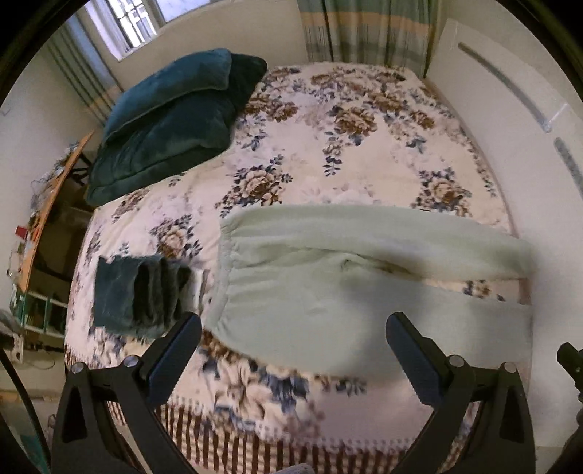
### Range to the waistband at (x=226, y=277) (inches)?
21.0

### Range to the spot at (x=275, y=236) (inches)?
22.0

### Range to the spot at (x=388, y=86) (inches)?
30.2

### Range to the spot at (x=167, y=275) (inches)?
17.6

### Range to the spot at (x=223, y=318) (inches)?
19.1

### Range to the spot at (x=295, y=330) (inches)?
17.8

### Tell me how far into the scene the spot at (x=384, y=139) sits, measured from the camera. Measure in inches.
24.9

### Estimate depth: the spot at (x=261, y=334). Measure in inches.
18.1

